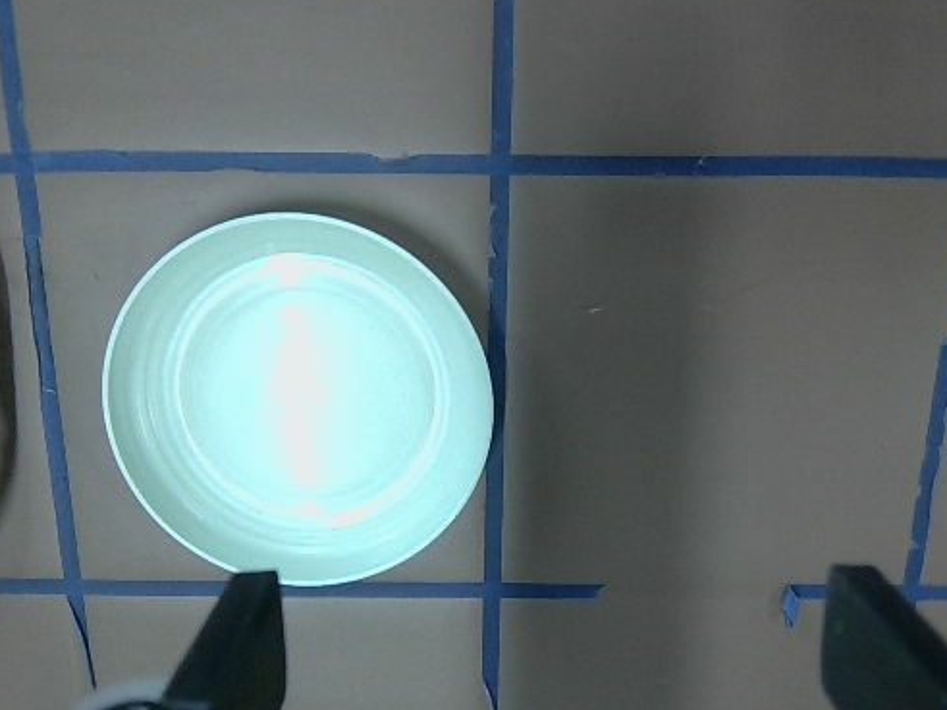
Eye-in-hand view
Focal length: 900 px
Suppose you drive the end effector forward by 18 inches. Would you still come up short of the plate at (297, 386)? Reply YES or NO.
NO
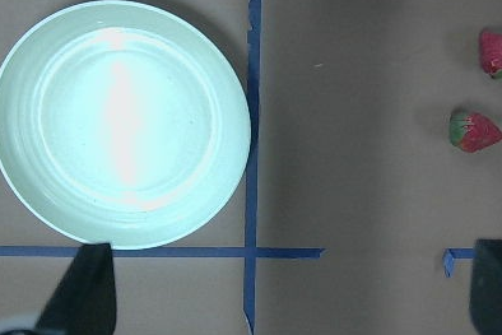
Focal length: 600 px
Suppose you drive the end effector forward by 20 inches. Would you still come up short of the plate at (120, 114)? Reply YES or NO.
NO
